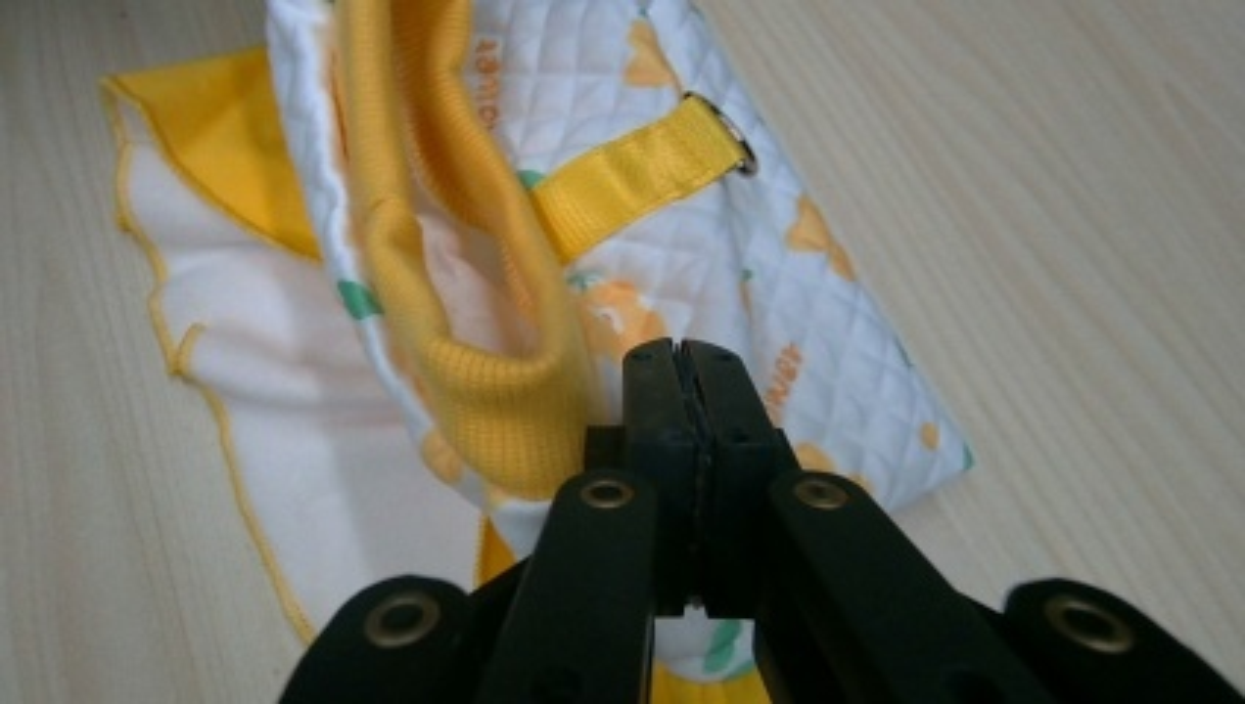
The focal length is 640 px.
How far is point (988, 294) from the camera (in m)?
0.199
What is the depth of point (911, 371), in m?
0.166
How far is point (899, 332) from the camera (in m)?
0.193
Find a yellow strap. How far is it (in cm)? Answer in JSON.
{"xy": [647, 168], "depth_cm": 14.2}
